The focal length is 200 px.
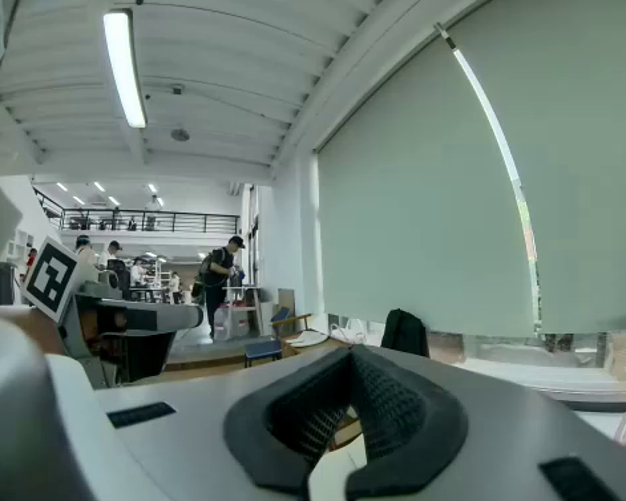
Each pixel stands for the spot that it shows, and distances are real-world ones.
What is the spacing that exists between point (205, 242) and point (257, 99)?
6414 mm

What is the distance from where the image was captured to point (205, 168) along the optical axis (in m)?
2.654

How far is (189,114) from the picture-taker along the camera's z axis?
184.1cm

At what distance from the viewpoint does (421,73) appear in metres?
0.900

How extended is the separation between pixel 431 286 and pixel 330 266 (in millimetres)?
1044

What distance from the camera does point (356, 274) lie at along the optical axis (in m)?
1.518

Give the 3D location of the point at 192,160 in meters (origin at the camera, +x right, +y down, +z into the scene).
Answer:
(-1.720, -1.215, 2.558)

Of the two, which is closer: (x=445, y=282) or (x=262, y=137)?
(x=445, y=282)

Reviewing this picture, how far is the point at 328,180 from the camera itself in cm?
192.2

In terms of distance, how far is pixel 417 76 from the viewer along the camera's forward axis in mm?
928

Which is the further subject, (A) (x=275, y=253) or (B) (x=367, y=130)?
(A) (x=275, y=253)

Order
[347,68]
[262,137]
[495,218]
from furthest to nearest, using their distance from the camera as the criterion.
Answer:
[262,137]
[347,68]
[495,218]

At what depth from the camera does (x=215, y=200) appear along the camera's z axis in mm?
7451

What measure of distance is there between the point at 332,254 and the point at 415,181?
3.310ft

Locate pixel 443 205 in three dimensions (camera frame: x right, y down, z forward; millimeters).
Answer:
(653, -234, 865)

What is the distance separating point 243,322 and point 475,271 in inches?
118.61

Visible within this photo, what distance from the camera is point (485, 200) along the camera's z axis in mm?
665

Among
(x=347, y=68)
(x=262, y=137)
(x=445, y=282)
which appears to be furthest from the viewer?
(x=262, y=137)

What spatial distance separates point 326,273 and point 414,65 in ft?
6.091

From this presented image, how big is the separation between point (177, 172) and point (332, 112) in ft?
7.216

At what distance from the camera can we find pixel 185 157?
251.5 cm

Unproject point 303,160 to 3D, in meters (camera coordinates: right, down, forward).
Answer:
(-0.131, -1.021, 2.191)

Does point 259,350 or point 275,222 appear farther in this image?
point 275,222
